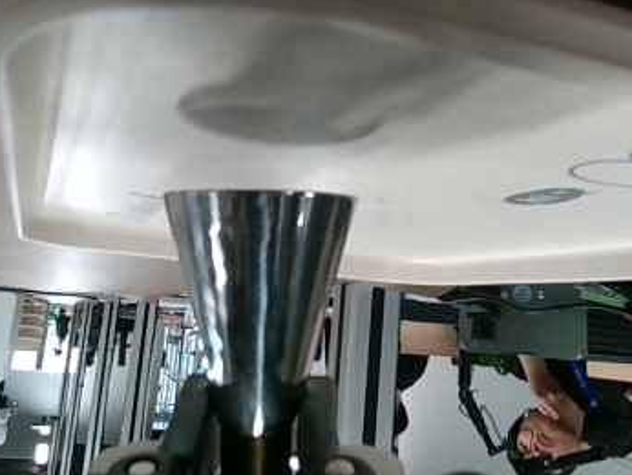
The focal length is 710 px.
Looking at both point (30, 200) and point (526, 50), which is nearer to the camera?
point (526, 50)

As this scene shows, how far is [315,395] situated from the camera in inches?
5.95

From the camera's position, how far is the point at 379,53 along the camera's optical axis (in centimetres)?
8.5

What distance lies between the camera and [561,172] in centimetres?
16.8

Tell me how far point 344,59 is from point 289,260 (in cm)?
5.3

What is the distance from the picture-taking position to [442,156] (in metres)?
0.154

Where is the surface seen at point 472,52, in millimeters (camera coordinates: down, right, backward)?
(-21, 17, -77)

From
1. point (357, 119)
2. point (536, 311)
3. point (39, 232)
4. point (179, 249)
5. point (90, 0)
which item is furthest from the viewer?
point (536, 311)

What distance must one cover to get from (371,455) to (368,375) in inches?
14.78

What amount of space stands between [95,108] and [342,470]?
74mm

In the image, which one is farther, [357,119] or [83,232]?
[83,232]

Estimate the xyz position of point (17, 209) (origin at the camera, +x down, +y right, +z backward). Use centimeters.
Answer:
(-1.0, -10.0, -23.5)

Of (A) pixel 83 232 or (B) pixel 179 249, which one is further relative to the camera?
(A) pixel 83 232

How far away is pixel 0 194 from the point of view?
0.968 feet

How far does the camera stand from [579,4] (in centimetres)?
8.0

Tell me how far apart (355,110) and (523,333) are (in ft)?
1.403

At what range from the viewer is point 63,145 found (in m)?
0.155

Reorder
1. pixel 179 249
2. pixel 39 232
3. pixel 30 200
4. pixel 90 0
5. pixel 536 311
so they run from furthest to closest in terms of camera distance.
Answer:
pixel 536 311 > pixel 39 232 > pixel 30 200 > pixel 179 249 > pixel 90 0

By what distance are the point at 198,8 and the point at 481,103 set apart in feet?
0.186

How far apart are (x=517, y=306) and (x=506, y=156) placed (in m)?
0.383

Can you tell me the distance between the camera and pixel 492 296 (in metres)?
0.521

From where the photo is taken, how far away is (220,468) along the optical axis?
143 millimetres

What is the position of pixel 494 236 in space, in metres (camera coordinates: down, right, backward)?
(-0.001, 0.071, -0.288)
